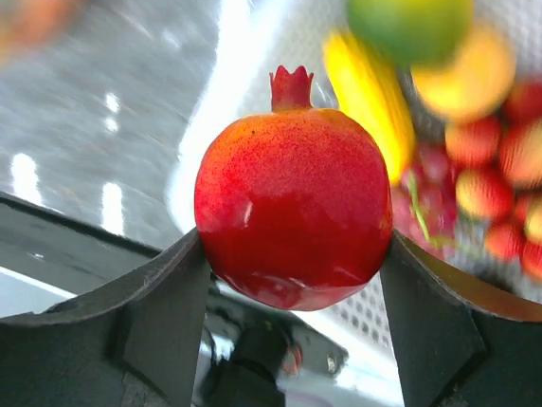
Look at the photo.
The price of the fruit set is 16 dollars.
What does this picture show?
A gripper holds a red pomegranate above a shiny grey surface, with a blurry group of other colourful fruit nearby.

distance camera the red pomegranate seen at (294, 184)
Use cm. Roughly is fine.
It's 11 centimetres away.

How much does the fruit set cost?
16 dollars

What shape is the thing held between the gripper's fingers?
It is round, with a small crown-shaped top.

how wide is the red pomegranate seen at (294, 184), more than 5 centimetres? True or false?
true

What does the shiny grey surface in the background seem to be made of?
It seems to be made of metal.

